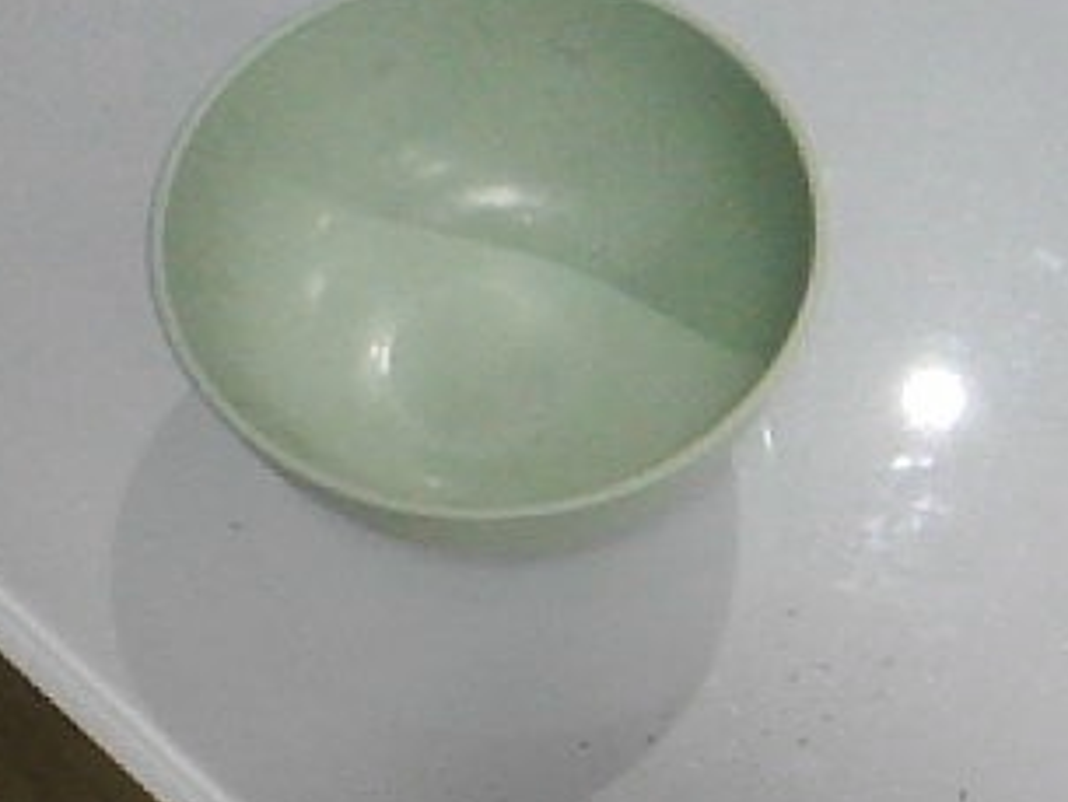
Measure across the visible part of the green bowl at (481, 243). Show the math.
Physical span ≈ 12.5 cm
Edge pixels: (155, 245), (814, 245)
Span in pixels = 814 − 155 = 659 px
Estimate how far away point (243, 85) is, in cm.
35.1
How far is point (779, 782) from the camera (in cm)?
35.0
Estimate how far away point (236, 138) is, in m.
0.351
